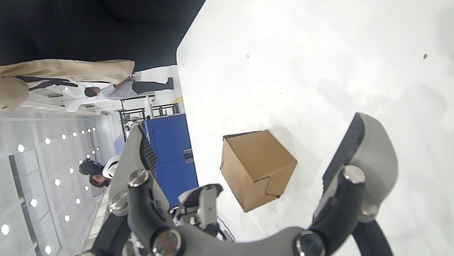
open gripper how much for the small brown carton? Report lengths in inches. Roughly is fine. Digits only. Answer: 4
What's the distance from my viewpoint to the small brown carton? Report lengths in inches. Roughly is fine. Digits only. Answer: 10
